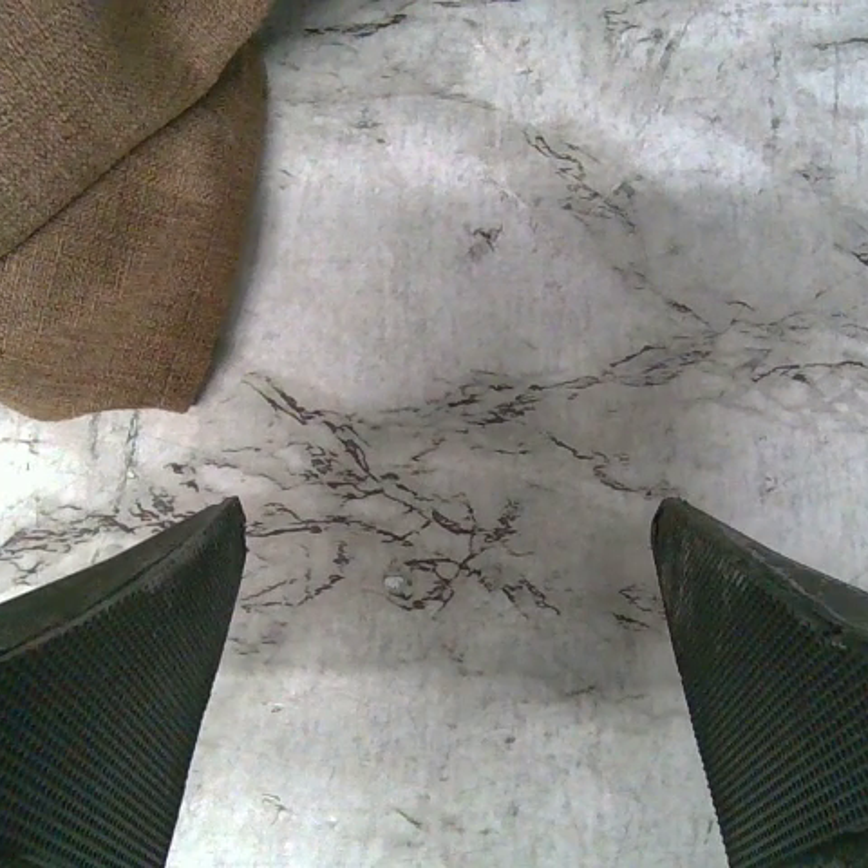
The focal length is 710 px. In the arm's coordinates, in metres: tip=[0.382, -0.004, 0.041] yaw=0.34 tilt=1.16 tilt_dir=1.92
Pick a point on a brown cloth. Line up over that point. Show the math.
Brown cloth: pixel (67, 143)
Going straight down, the gripper lands at: (439, 542)
Offset right in the picture ≈ -0.078 m
Offset up in the picture ≈ 0.077 m
Picture right, in the arm's axes = (cos(yaw), sin(yaw)) = (cos(0.34), sin(0.34)) = (0.943, 0.333)
Picture up, in the arm's axes = (-sin(yaw), cos(yaw)) = (-0.333, 0.943)
Move = offset right × picture right + offset up × picture up = -0.078 × (0.943, 0.333) + 0.077 × (-0.333, 0.943) = (-0.099, 0.047) m
Target = tip + move = (0.382, -0.004) + (-0.099, 0.047) = (0.283, 0.043) m
Distance to move = √((-0.099)² + 0.047²) = 0.110 m
Already lined up (within 0.02 m)? 0.110 ≥ 0.02, so no
